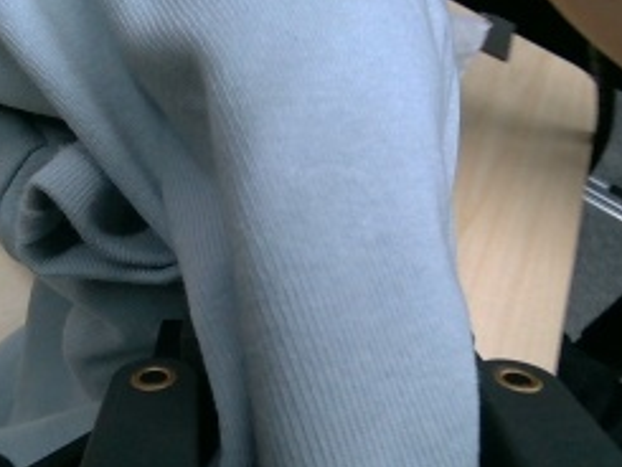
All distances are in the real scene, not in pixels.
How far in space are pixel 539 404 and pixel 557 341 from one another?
24.5 cm

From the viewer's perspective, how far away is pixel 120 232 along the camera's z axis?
0.305 feet

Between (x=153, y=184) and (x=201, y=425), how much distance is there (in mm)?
38

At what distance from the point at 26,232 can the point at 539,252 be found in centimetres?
29.0

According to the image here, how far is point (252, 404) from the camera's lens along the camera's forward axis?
0.066 metres

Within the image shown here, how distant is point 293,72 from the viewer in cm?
7.1

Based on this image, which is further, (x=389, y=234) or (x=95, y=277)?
(x=95, y=277)

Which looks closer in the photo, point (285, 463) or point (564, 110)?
point (285, 463)

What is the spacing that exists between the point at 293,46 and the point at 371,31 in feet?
0.036

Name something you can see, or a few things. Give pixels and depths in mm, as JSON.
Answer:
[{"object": "cloth", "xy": [313, 206], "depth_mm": 66}]

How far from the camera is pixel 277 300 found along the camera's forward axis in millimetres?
64

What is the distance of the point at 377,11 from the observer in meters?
0.076

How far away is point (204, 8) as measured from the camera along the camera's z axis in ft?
0.240

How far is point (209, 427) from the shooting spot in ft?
0.232

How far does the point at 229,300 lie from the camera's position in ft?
0.239

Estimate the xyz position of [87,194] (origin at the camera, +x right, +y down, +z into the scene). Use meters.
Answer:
(-0.037, -0.007, 0.088)

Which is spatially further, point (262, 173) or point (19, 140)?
point (19, 140)

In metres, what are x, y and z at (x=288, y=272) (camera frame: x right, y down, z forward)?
(-0.003, 0.005, 0.064)
